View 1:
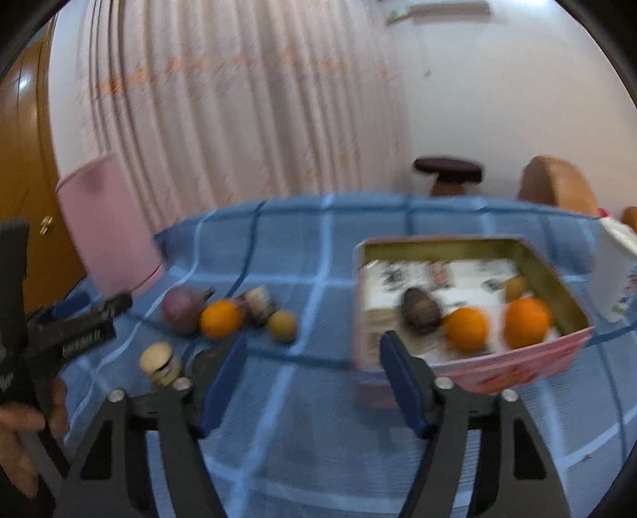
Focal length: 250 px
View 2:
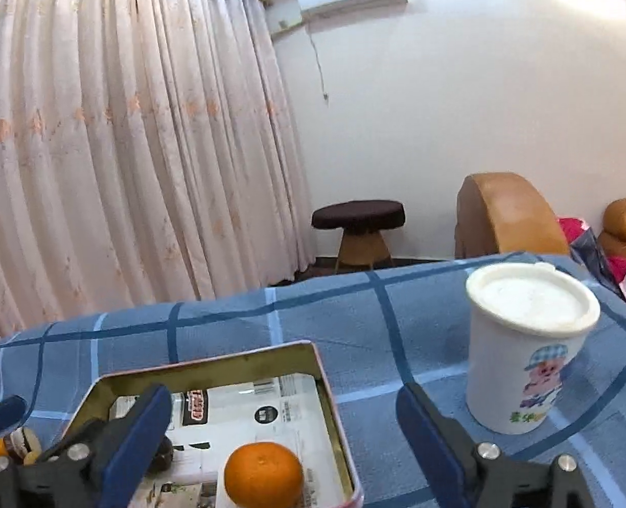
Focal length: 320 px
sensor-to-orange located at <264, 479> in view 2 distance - 131 mm
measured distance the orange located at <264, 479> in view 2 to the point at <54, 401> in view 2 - 290 mm
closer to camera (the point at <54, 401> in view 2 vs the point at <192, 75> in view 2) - the point at <54, 401> in view 2
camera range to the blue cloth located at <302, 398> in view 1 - 158 mm
